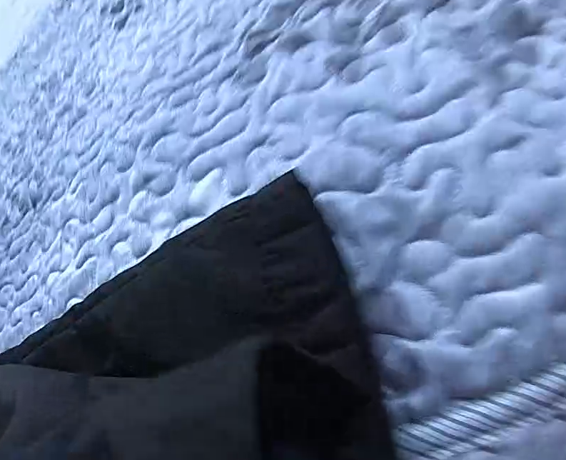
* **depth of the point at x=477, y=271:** 16 centimeters
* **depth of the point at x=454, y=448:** 14 centimeters
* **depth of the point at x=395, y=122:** 19 centimeters
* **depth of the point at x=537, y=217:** 15 centimeters
